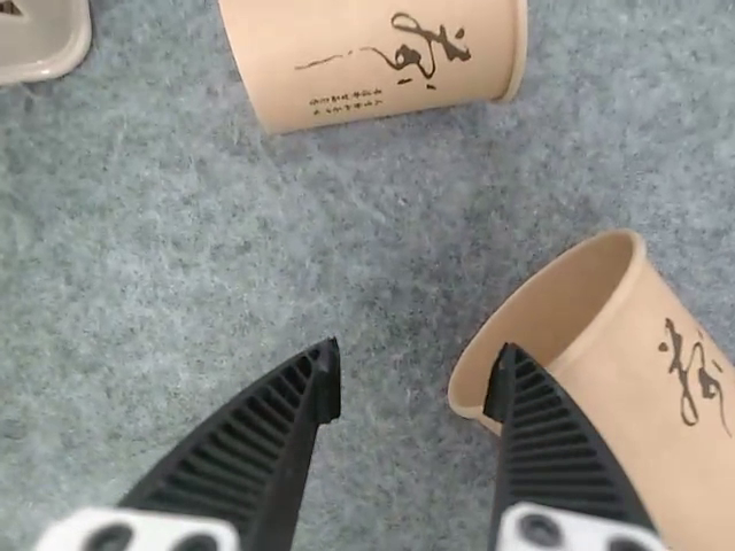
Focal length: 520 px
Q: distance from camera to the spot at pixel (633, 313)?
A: It's roughly 12.7 centimeters from the lens.
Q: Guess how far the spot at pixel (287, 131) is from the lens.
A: About 18.3 centimeters from the camera.
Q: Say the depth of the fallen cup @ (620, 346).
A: 12.5 centimeters from the camera.
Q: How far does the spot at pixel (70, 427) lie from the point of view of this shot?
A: About 17.9 centimeters from the camera.
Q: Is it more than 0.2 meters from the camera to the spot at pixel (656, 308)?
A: no
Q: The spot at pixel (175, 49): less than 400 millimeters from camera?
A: yes
